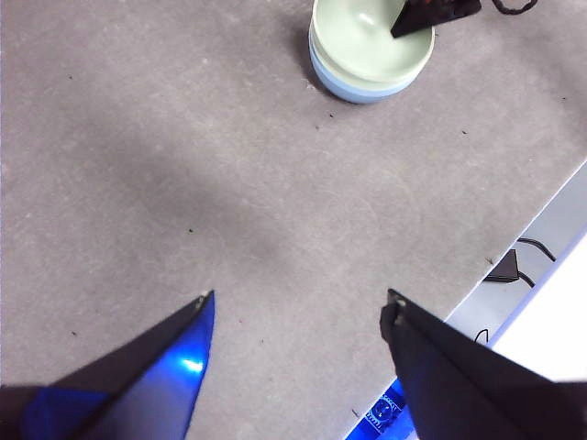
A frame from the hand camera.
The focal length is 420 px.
For alignment with the blue light at pixel x=196, y=367, how should the TCP move sideways and vertically in the tool frame?
1.1 inches to the left; 0.2 inches down.

distance from camera to the blue light at pixel x=196, y=367?
Approx. 4.5 inches.

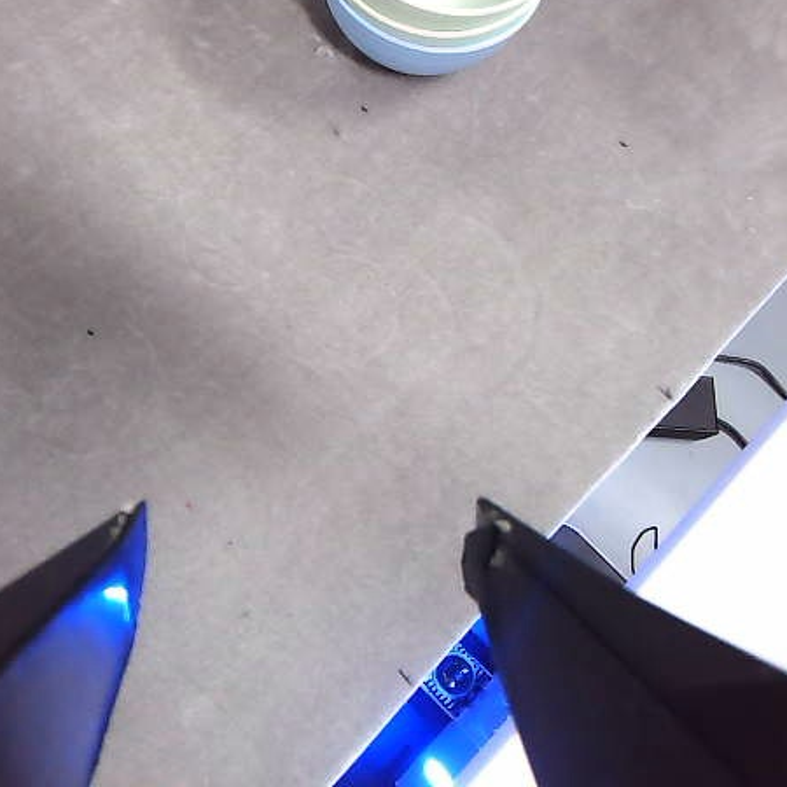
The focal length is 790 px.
For alignment with the blue bowl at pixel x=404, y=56, how should the TCP move sideways and vertically in the tool frame?
2.2 inches to the right; 3.1 inches up.

distance from camera to the blue bowl?
Approx. 18.8 inches.

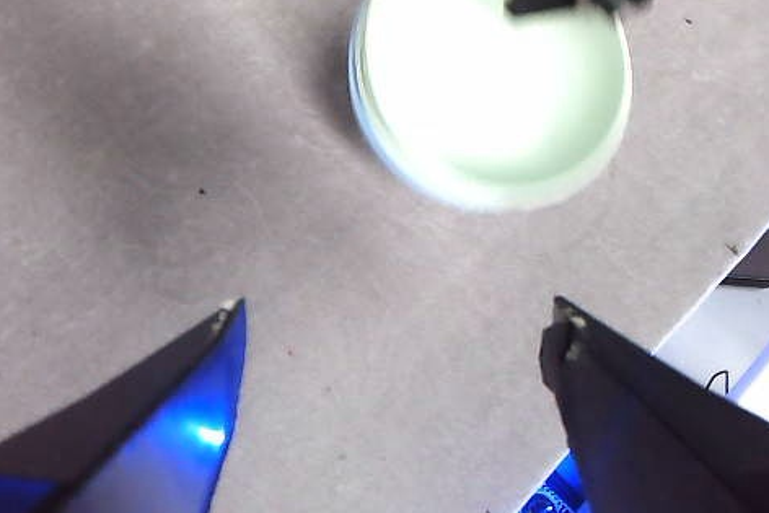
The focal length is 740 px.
distance from camera to the pale green bowl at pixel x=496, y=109?
Approx. 16.6 inches.

